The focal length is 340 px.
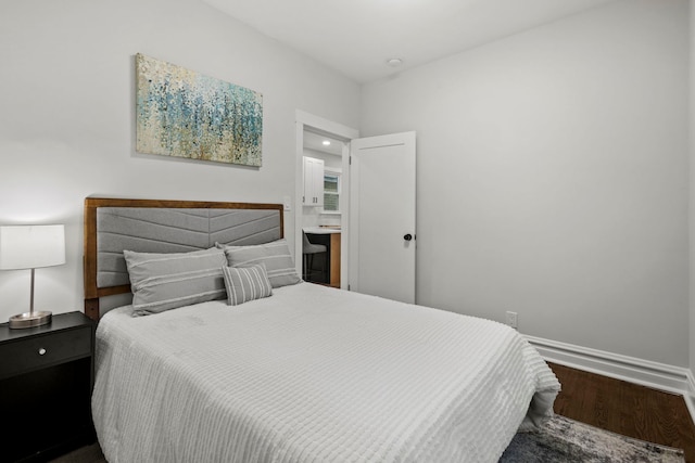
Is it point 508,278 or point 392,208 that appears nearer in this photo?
point 508,278

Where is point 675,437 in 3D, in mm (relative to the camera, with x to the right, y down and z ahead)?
(1771, 1112, 1823)

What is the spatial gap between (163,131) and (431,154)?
245 cm

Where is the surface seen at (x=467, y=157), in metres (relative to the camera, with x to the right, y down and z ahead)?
(1.16, -0.71, 3.27)

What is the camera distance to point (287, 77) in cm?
315

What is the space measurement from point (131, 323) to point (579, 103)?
11.2ft

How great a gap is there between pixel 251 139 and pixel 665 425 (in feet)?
11.0

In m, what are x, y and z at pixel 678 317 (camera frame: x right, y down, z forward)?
(2.29, 0.59, 2.35)

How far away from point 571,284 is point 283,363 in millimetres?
2509

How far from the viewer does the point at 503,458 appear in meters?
1.64

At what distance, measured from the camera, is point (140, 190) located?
2.22 meters

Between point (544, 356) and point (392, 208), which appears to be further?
point (392, 208)

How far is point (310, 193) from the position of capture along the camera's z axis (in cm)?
614

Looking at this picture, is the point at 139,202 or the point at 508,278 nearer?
the point at 139,202

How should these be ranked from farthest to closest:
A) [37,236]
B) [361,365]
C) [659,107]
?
[659,107] → [37,236] → [361,365]

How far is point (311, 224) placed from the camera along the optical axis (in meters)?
6.30

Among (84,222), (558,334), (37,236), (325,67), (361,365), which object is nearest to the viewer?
(361,365)

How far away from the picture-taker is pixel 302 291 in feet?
7.98

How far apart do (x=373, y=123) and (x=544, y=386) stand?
3149 millimetres

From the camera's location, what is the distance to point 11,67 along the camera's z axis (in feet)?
5.65

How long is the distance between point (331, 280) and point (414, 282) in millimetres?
2127

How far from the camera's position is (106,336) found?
5.76 feet

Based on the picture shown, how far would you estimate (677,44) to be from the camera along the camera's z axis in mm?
2311
